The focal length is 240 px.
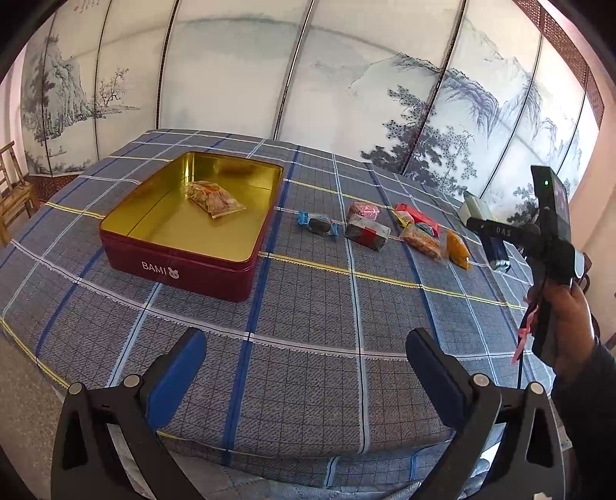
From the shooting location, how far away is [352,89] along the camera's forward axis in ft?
2.084

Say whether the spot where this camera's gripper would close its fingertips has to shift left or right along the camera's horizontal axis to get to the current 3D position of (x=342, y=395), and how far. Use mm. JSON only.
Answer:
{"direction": "right", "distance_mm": 30}

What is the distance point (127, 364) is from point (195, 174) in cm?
33.4

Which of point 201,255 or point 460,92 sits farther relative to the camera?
point 460,92

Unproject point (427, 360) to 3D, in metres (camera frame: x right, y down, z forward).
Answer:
(0.048, 0.040, 0.080)

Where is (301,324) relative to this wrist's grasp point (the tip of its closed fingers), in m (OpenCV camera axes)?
(-0.005, 0.025, 0.090)

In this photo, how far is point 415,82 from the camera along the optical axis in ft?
1.907

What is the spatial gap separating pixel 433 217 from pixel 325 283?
399mm

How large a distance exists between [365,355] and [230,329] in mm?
128

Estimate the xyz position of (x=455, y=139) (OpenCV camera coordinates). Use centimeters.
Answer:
(59.1, -48.6, 71.5)

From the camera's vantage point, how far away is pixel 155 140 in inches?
19.33

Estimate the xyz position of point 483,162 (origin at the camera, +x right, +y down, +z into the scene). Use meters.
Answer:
(0.799, -0.446, 0.779)

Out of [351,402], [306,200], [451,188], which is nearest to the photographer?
[351,402]

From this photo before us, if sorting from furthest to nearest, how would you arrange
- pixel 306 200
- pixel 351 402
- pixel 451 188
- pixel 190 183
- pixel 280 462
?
pixel 451 188 → pixel 306 200 → pixel 190 183 → pixel 351 402 → pixel 280 462

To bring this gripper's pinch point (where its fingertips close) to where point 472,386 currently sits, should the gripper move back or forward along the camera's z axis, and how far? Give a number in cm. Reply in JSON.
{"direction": "back", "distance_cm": 7.3}

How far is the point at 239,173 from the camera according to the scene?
0.371 m

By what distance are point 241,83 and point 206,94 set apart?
0.461ft

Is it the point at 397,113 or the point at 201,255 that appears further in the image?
the point at 397,113

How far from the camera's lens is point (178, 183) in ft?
1.120

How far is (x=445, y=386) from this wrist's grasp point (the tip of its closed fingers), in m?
0.083

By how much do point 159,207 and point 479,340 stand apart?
0.497 metres

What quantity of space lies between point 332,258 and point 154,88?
0.960 metres

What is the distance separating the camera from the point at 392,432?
154 mm

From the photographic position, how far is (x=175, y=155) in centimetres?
43.4

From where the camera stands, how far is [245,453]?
125mm

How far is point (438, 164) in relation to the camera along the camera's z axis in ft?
2.616

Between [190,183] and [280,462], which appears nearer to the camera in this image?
[280,462]
